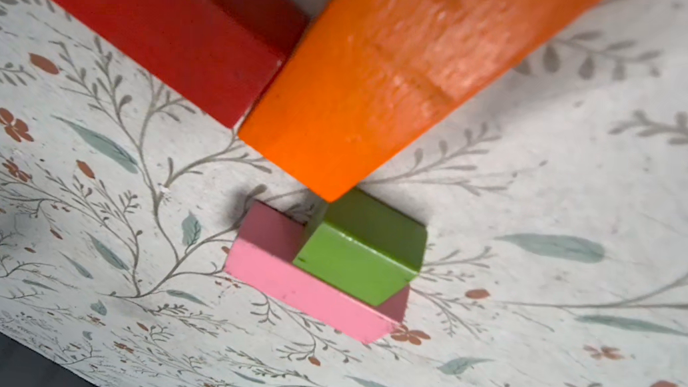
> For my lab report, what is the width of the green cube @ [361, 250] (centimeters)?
3.2 cm
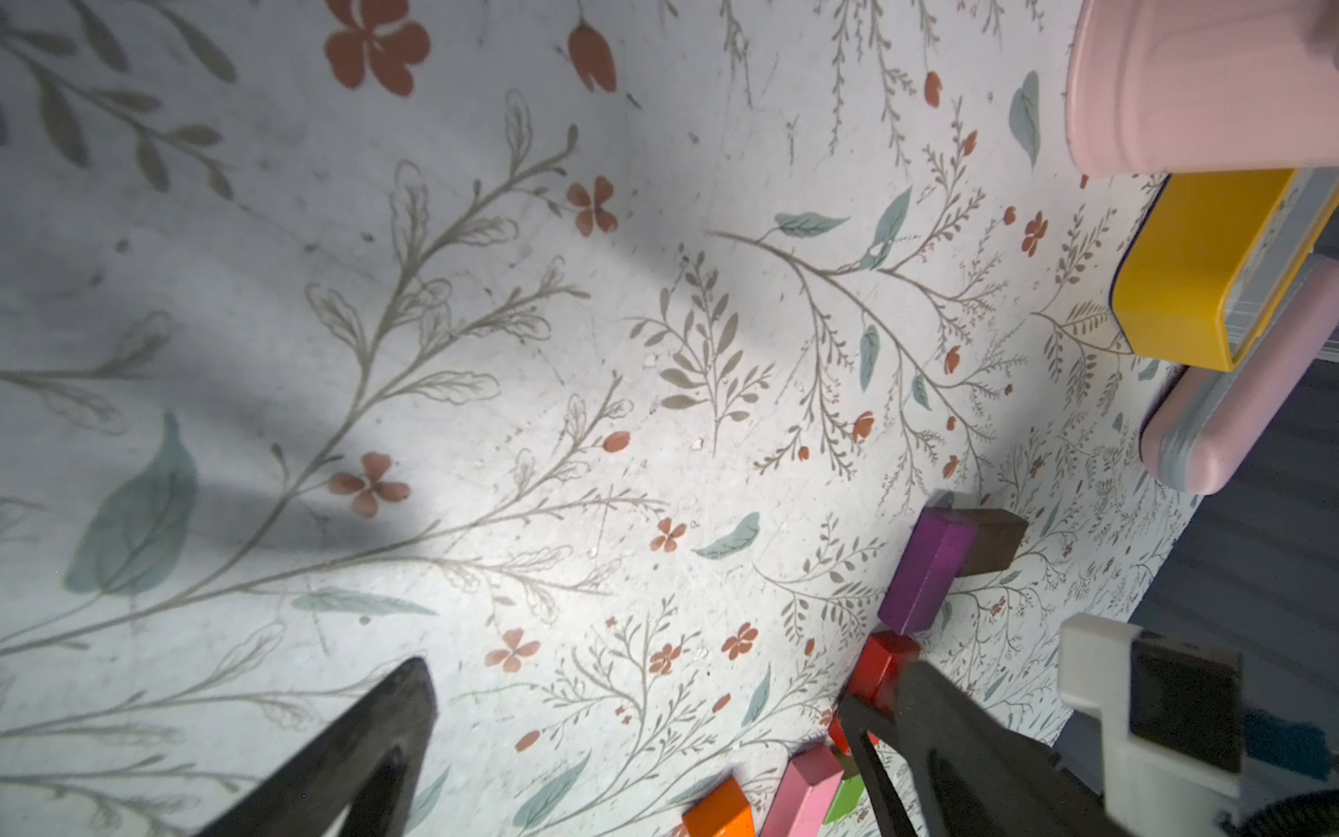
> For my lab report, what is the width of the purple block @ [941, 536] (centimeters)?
2.7 cm
